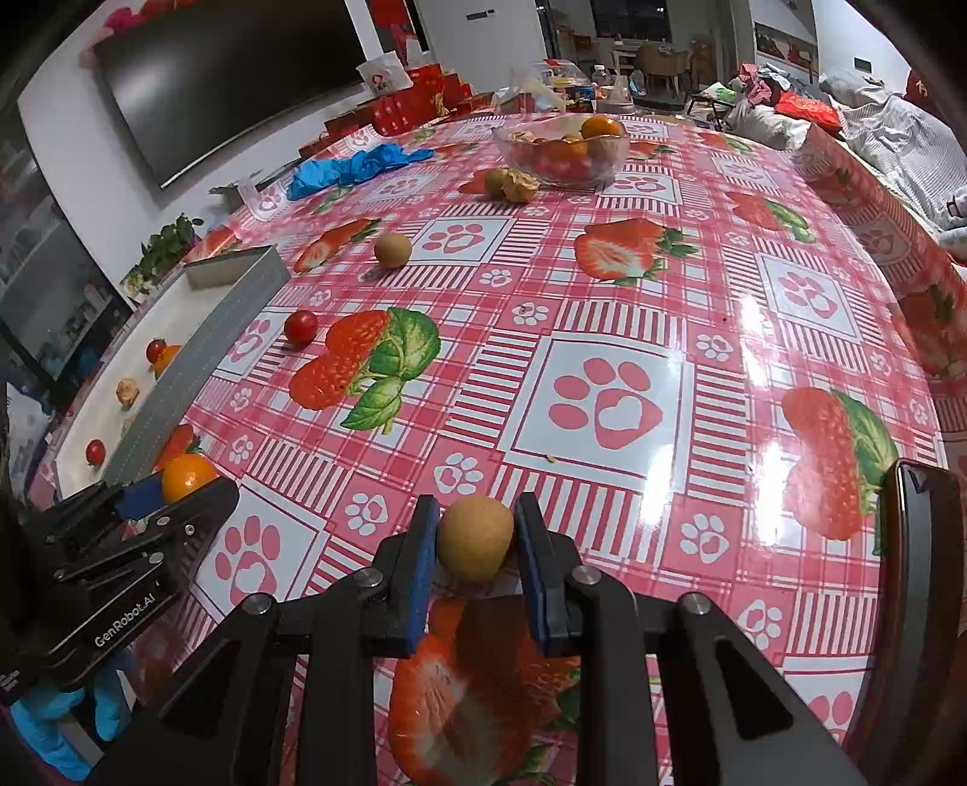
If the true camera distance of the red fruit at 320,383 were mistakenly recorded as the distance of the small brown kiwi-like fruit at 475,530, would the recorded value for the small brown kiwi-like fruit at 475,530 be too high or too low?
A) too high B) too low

A)

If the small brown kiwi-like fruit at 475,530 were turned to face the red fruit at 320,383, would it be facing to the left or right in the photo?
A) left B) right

A)

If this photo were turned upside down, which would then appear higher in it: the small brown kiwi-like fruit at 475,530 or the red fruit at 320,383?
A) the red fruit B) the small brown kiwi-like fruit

B)

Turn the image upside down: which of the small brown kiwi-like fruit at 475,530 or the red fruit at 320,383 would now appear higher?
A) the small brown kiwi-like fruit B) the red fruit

A)

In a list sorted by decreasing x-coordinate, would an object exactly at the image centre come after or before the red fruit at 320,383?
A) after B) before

B)

